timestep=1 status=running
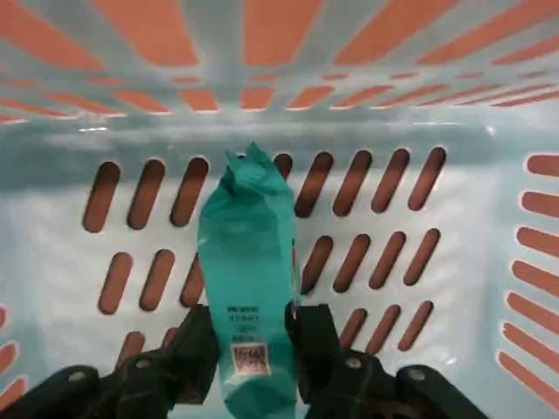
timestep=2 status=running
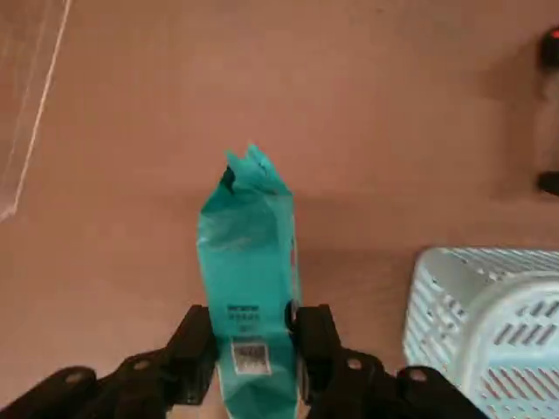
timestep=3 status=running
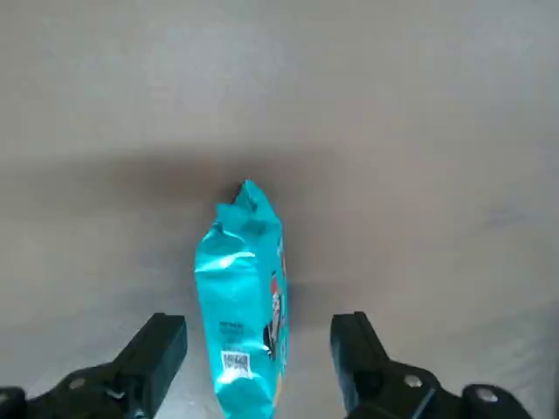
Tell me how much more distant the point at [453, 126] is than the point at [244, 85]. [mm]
37
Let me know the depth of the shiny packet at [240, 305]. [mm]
152
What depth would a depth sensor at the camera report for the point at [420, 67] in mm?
193
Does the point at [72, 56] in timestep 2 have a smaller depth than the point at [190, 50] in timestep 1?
no
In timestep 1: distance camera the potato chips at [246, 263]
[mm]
109
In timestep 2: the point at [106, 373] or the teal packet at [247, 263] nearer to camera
teal packet at [247, 263]
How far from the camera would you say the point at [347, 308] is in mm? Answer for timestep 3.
224
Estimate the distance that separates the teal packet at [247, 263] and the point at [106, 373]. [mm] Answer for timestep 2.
457
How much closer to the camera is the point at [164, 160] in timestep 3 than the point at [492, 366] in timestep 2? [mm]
300
